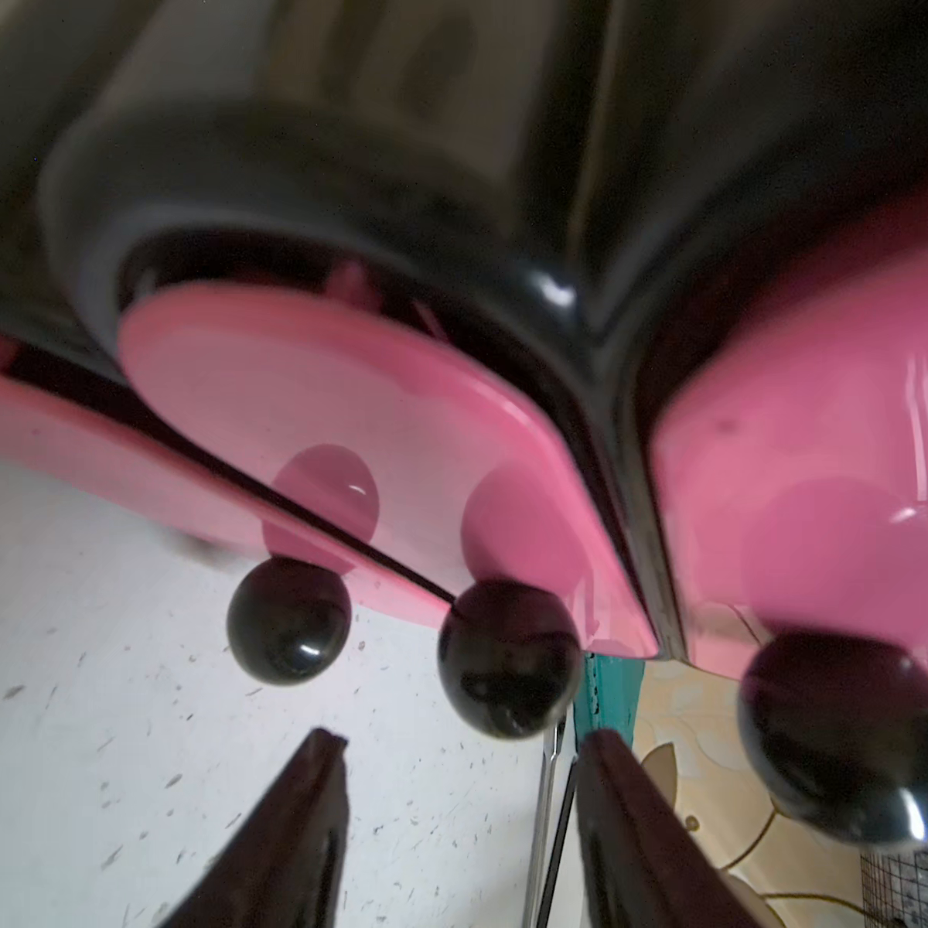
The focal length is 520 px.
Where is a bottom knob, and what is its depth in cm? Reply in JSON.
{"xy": [269, 639], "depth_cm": 12.1}
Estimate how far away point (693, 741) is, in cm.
73.8
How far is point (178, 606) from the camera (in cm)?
14.3
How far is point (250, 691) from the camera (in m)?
0.167
